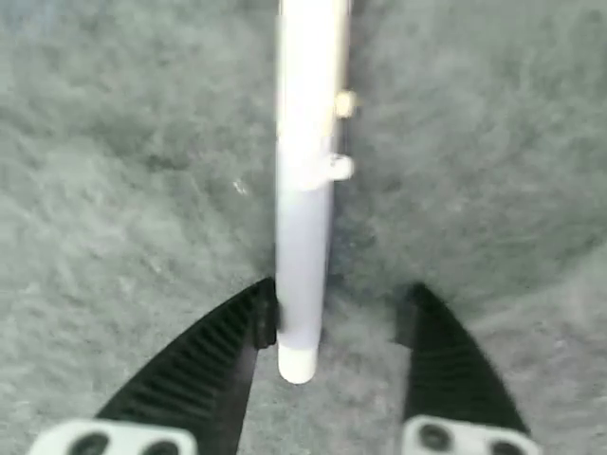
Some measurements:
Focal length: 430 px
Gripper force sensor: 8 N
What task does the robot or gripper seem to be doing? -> It seems to be picking up or placing a thin white stick-like object.
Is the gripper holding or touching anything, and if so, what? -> Perhaps touching a thin white pen-like object
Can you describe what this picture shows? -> A close view of a gripper's two dark fingers over a mottled grey-green surface, with a long, thin white object that has two small bumps on its side lying between them.
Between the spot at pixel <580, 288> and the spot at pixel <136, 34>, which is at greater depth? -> The spot at pixel <580, 288>.
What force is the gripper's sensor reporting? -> The gripper force sensor reads 8 N.
